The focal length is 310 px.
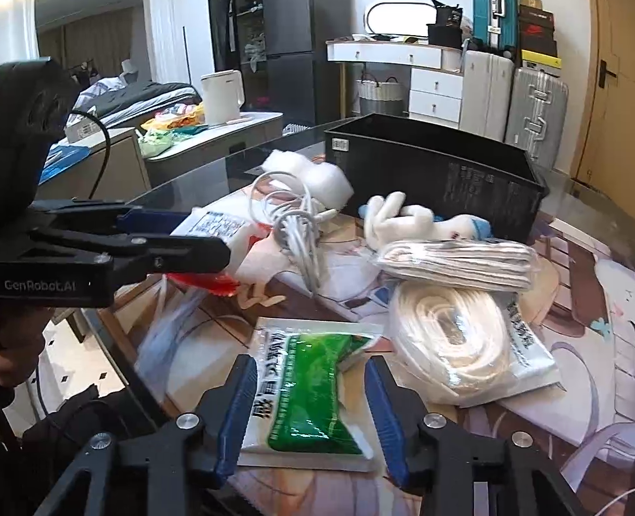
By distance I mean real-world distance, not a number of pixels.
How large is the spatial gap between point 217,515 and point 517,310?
189 mm

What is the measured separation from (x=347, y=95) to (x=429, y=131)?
2.267 m

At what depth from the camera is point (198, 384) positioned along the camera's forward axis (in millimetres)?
138

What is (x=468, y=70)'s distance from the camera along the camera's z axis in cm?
141.1

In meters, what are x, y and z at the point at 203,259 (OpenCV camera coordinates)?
(-0.057, 0.000, 0.144)

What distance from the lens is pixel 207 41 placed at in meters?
2.419

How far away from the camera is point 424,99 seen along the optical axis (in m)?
1.717

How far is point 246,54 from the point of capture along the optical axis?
235.8 cm

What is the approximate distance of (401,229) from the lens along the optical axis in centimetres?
20.3

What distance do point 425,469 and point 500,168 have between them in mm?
301

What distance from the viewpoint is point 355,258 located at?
221mm

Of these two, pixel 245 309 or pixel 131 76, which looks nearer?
pixel 245 309

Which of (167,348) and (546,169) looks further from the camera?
(546,169)

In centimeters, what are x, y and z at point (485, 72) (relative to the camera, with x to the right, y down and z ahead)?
(98.4, -112.8, 135.1)

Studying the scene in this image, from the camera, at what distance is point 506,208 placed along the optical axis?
0.189m

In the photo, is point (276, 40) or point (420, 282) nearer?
point (420, 282)

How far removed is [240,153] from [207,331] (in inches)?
13.91
